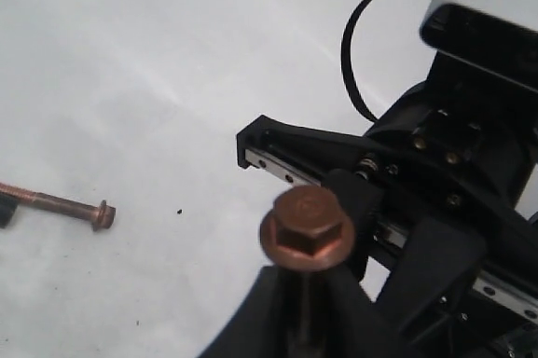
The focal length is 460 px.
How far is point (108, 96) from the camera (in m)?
0.38
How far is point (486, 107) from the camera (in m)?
0.19
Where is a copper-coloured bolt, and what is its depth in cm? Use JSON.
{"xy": [308, 231], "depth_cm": 8.9}
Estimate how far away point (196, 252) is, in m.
0.33
